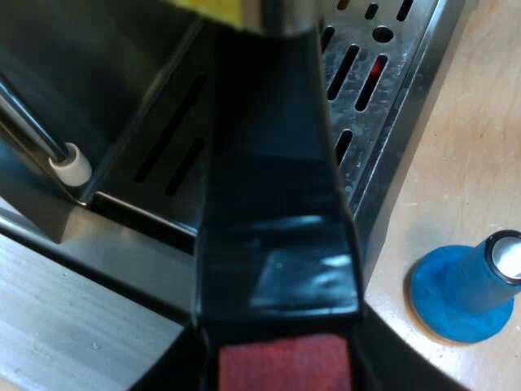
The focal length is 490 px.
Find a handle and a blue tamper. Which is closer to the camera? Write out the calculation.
Handle: pixel (277, 204), depth ≈ 8.5 cm
Blue tamper: pixel (464, 285), depth ≈ 22.6 cm
Compare the depths: 8.5 < 22.6
Closer: handle
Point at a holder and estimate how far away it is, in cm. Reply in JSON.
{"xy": [285, 12], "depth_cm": 10.4}
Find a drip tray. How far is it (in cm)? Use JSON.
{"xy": [383, 73], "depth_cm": 25.7}
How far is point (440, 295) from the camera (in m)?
0.248
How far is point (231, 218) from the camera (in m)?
0.084
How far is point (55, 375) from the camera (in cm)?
20.8
